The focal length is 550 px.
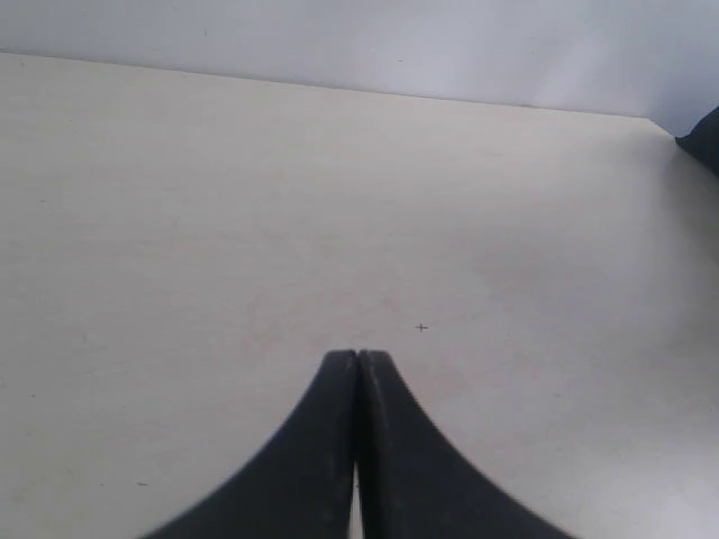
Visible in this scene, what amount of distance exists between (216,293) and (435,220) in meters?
0.234

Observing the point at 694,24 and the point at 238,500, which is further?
the point at 694,24

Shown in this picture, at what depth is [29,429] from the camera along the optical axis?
271mm

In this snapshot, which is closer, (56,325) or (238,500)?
(238,500)

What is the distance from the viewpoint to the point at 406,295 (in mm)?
428

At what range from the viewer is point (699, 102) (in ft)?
3.410

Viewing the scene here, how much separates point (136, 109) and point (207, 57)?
13.1cm

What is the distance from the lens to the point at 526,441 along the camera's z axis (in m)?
0.353

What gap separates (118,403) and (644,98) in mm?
979

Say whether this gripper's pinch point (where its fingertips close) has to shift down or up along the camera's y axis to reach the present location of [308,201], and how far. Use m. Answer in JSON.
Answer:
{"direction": "up", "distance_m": 0.070}

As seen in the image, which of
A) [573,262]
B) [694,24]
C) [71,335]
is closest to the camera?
[71,335]

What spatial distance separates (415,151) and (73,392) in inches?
17.33

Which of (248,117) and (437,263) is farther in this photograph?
(248,117)

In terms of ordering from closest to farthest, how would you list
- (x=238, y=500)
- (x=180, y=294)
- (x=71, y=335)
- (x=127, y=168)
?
(x=238, y=500) < (x=71, y=335) < (x=180, y=294) < (x=127, y=168)

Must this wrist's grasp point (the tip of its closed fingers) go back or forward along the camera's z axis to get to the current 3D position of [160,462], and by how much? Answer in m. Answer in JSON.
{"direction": "forward", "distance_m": 0.157}

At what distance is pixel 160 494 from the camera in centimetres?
26.5

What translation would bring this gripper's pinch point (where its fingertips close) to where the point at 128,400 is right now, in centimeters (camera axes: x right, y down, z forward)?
(-12.4, 5.1, 17.7)

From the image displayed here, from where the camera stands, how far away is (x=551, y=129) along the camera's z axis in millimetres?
811

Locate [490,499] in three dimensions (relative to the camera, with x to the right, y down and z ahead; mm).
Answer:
(16, 30, 67)

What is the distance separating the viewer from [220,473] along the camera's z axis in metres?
0.281

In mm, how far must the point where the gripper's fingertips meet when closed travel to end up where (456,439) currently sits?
243

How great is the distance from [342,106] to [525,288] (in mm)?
321

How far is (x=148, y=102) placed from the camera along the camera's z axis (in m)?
0.541

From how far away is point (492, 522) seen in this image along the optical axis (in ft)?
0.199

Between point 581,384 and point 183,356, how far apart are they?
0.921ft

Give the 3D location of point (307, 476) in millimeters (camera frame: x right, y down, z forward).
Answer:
(-6, 30, 71)

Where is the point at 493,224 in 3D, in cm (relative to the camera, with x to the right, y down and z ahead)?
(13.6, -2.0, 55.3)
